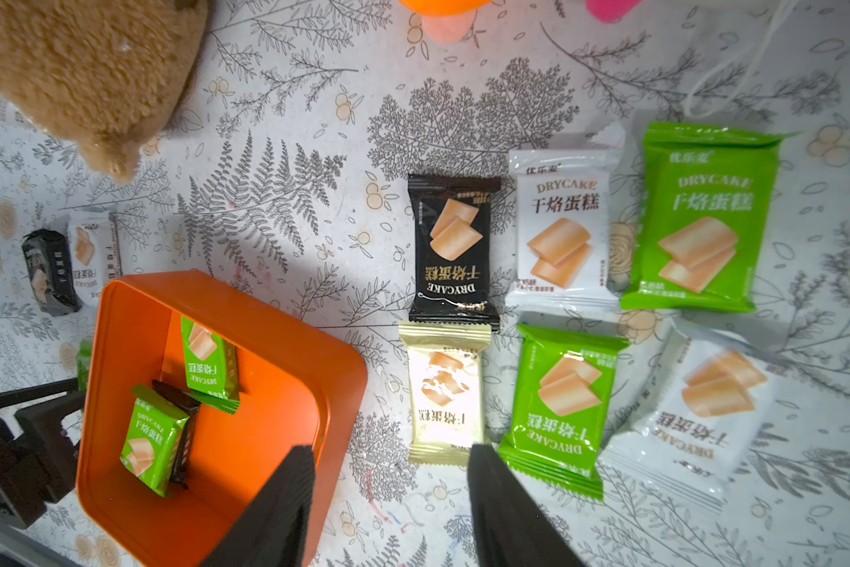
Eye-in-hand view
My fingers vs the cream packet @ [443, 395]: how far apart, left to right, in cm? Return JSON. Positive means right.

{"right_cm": 3.0}

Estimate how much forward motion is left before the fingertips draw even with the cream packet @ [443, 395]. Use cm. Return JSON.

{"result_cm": 8.0}

